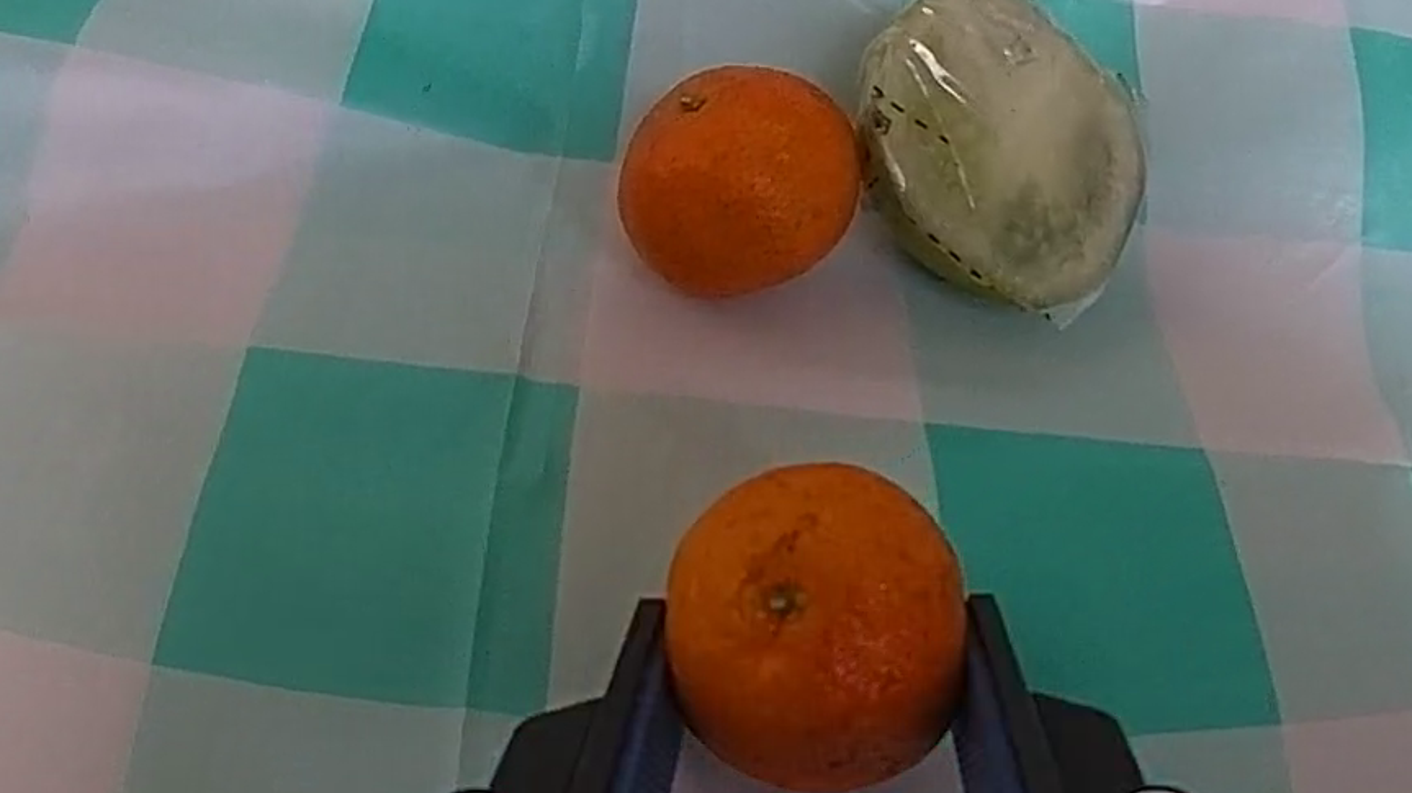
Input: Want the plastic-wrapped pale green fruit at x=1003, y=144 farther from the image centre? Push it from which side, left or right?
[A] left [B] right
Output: [A] left
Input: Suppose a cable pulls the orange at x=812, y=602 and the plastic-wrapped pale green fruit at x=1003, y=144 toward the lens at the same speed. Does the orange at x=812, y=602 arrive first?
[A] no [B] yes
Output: [B] yes
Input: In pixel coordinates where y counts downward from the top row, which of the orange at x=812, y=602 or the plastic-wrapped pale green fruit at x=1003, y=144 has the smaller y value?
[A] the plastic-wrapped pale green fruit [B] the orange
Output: [A] the plastic-wrapped pale green fruit
